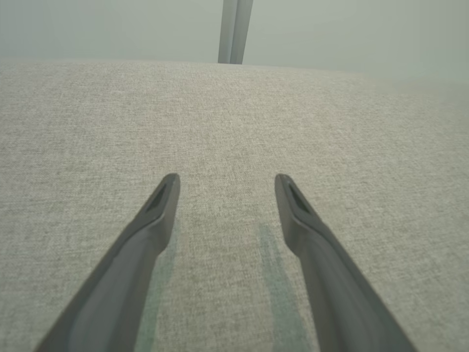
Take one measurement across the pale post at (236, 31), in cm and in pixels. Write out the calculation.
True size ≈ 6.4 cm
Endpoints: (220, 29), (247, 33)
Size in the image = √((247 − 220)² + (33 − 29)²) = 27 px
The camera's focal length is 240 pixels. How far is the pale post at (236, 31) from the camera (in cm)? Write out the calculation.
Depth = focal length × true size / size in the image = 240 × 6.4 / 27 = 56.9 cm
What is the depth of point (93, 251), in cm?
10.1
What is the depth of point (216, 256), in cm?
10.6
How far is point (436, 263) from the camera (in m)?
0.117
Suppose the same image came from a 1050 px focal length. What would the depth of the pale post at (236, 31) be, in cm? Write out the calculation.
Depth = focal length × true size / size in the image = 1050 × 6.4 / 27 = 248.9 cm
